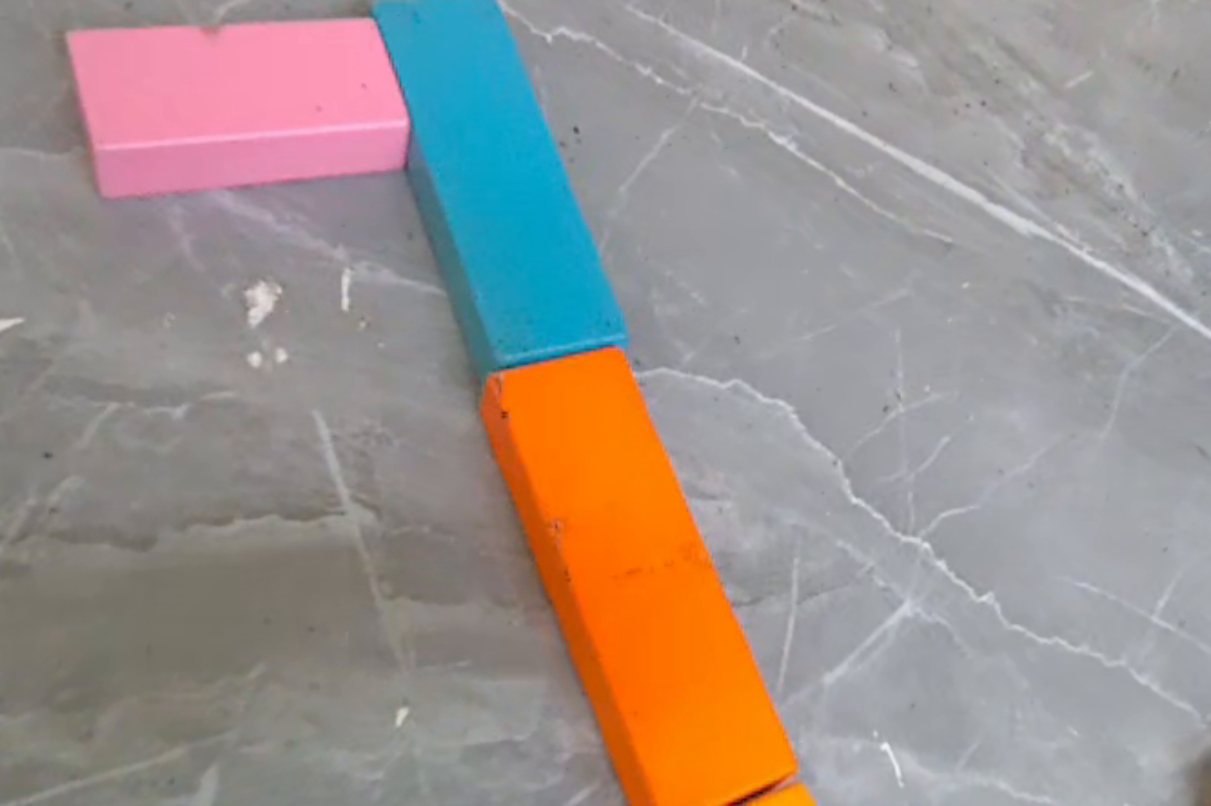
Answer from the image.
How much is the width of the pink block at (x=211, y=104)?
3.1 cm.
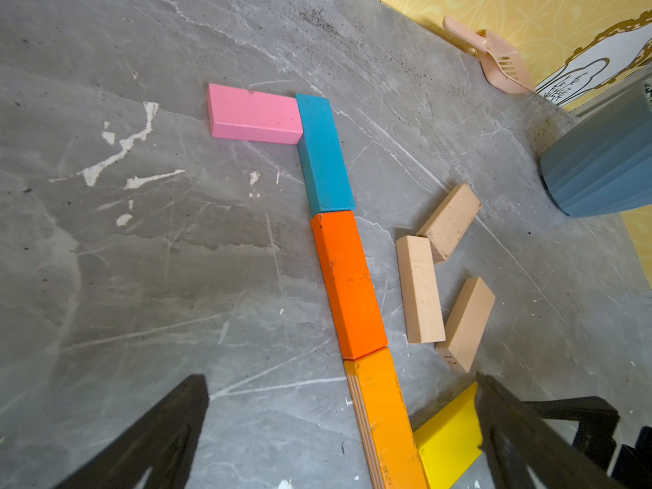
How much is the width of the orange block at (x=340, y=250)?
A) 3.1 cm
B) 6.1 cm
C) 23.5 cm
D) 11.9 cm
A)
